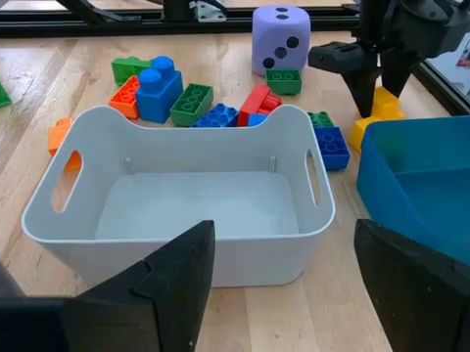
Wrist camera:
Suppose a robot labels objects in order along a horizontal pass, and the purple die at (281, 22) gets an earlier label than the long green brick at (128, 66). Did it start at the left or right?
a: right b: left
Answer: a
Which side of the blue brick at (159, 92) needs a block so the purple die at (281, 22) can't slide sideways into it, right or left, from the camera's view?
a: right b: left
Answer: a
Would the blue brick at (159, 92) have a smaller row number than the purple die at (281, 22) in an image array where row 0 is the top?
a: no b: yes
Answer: a
